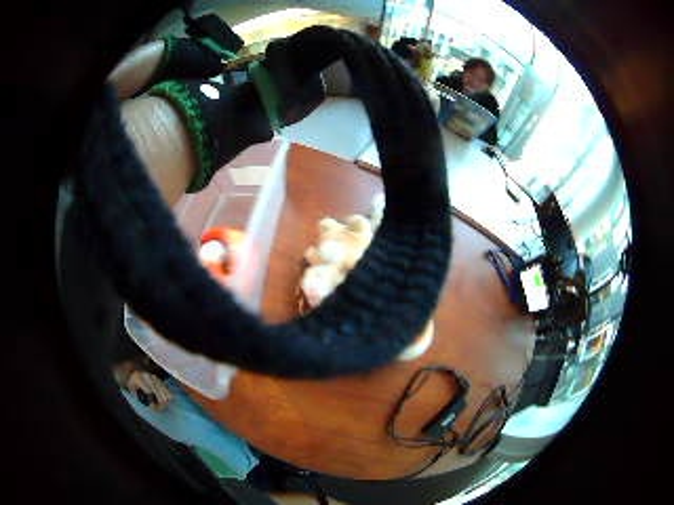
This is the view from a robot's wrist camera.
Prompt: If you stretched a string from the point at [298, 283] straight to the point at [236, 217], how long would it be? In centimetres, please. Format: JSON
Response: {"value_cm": 18}

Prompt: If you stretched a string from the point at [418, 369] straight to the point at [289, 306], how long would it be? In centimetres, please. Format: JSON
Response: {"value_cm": 24}

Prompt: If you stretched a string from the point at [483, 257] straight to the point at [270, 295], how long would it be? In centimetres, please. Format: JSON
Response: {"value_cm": 43}

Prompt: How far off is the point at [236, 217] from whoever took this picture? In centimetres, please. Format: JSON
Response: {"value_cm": 27}

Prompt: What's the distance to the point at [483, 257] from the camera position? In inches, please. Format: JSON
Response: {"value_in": 11}

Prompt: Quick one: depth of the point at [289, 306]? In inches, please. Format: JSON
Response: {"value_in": 9}

